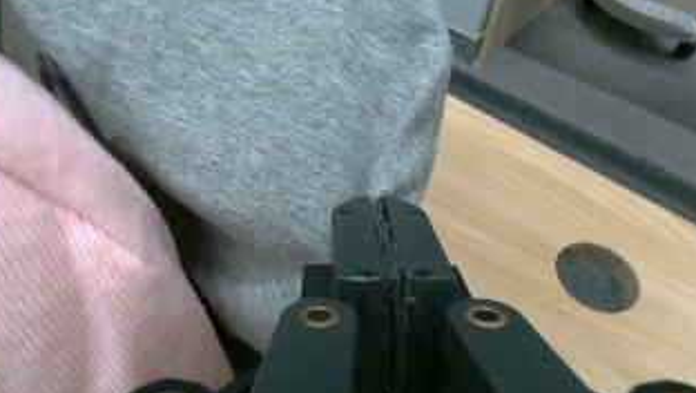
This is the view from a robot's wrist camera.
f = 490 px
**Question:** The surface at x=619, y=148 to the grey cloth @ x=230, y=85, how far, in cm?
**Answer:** Approximately 132 centimeters.

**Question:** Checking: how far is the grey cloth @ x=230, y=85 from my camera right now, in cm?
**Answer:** Approximately 11 centimeters.

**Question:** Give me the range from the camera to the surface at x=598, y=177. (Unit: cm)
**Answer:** Approximately 35 centimeters.

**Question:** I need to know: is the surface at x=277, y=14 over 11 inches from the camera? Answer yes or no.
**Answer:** No.

